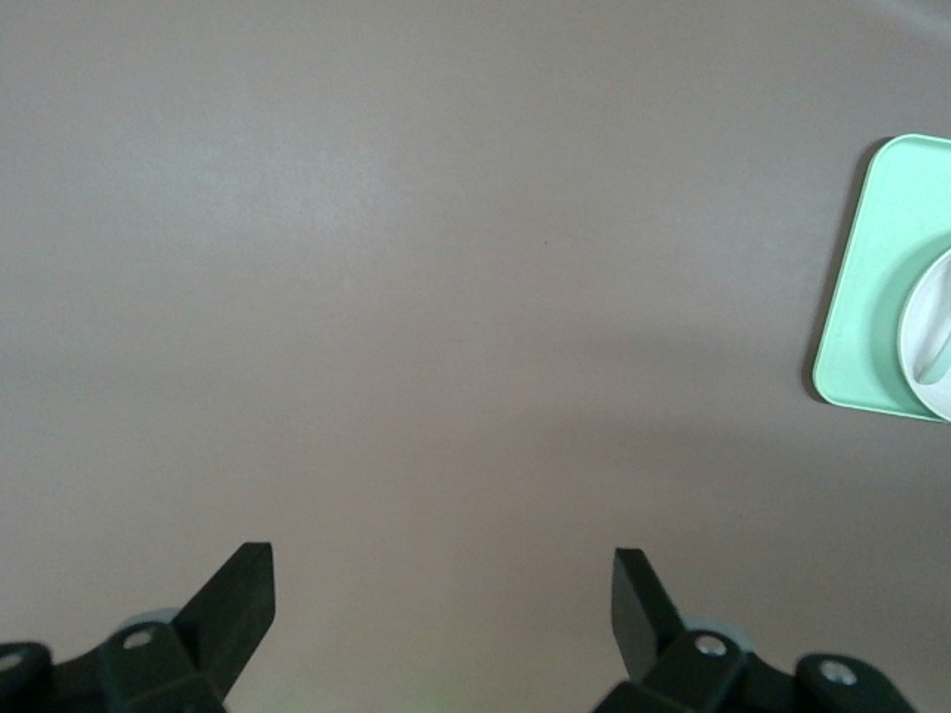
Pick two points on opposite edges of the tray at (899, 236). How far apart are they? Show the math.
Real span ≈ 26.5 cm
Opposite edges: (876, 410), (890, 141)
Apparent span = sqrt((890 - 876)^2 + (410 - 141)^2) = 269 px
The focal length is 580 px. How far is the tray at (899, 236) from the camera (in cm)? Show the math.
Depth = focal length * real span / apparent span = 580 * 26.5 / 269 = 57.1 cm
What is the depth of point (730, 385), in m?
0.59
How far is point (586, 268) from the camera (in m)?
0.57
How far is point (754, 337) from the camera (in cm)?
58.2
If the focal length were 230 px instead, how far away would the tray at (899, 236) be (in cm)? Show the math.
Depth = focal length * real span / apparent span = 230 * 26.5 / 269 = 22.7 cm
